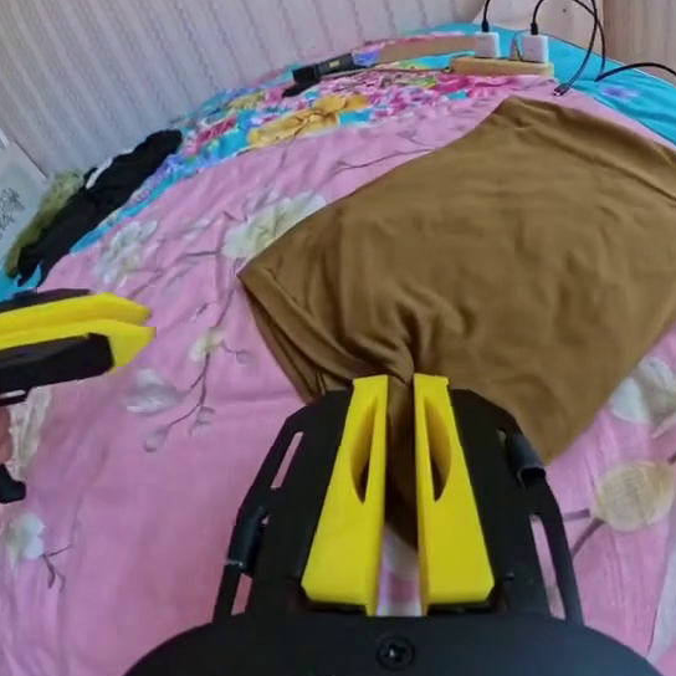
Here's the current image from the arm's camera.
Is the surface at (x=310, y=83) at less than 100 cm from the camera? yes
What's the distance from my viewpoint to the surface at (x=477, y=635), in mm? 38
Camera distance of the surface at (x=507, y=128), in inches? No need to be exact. 11
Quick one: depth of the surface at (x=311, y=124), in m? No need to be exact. 0.53
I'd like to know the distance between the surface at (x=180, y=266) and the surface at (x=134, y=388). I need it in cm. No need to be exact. 13
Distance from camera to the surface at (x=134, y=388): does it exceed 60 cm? no
